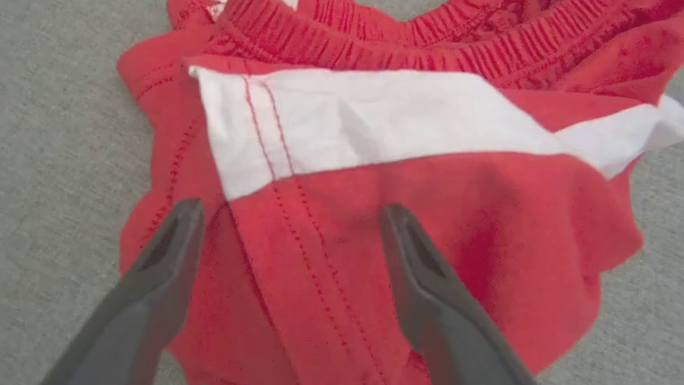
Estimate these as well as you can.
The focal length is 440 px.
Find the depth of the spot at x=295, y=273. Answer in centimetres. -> 11.2
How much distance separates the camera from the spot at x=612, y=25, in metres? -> 0.170
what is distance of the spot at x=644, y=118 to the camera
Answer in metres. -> 0.153
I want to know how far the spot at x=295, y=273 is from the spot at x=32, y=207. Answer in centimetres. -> 9.6
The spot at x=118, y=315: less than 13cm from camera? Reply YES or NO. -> YES
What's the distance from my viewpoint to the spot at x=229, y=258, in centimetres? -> 11.5
